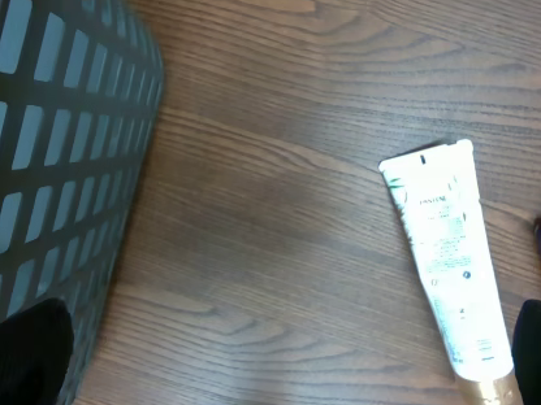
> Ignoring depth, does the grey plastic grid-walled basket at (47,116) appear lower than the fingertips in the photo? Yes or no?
no
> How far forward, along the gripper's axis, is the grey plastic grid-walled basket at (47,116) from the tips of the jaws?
9.6 centimeters
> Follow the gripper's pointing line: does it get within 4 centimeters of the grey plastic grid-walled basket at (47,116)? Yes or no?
no
